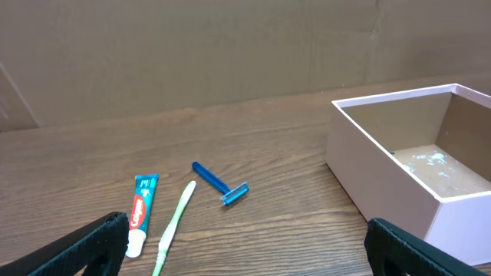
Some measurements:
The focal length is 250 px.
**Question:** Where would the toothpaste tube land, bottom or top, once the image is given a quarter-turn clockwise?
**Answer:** top

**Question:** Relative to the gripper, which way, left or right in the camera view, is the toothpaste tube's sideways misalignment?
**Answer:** left

